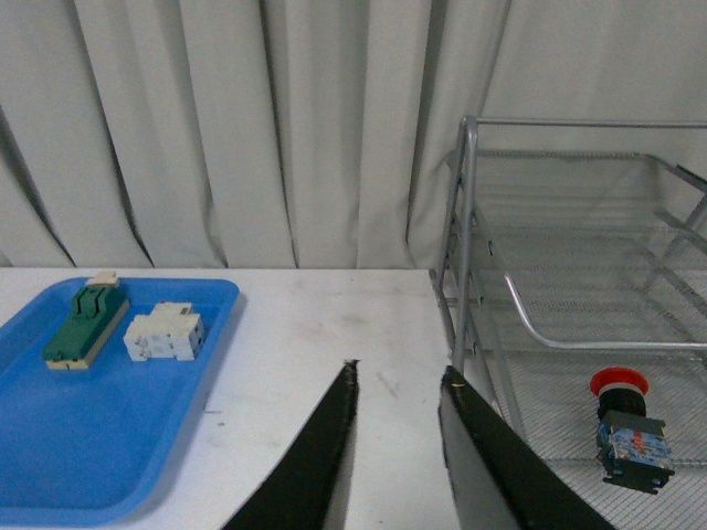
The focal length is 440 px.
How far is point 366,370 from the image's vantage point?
50.1 cm

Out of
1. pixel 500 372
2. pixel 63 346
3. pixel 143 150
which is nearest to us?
pixel 500 372

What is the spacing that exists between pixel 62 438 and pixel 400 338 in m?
0.37

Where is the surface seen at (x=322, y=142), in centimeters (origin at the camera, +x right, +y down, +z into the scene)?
(-3.9, -16.1, 55.1)

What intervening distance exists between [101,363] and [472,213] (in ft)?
1.46

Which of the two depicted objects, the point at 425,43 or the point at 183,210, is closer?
the point at 425,43

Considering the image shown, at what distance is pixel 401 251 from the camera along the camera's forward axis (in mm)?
643

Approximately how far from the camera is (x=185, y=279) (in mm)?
603

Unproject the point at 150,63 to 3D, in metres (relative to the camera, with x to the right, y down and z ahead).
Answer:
(-0.229, -0.236, 0.495)

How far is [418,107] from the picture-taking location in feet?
1.71

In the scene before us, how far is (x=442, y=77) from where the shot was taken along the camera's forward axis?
1.649 feet

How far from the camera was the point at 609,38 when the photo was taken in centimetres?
47.4

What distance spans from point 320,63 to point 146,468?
1.447ft

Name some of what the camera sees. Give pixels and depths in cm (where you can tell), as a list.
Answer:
- green block [84,327]: 51.3 cm
- tray [66,465]
- white block [161,332]: 49.4 cm

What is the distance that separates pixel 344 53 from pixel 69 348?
453mm

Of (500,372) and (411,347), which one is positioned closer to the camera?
(500,372)

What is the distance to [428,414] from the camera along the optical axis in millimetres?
447

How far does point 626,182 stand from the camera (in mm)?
565
